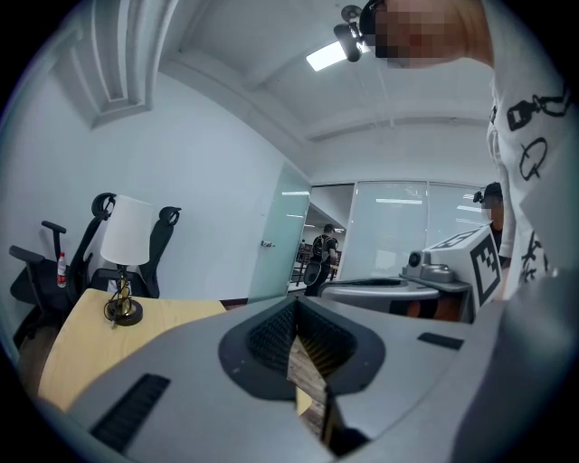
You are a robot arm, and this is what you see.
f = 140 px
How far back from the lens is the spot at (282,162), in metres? The camera is 2.09 metres from the spot at (282,162).
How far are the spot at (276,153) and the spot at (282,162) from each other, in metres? 0.18 metres
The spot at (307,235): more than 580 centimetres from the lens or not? no
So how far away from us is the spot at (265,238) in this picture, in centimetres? It's 201 centimetres away.
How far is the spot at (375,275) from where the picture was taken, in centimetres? Depth: 161 centimetres.
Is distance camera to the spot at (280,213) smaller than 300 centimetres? yes
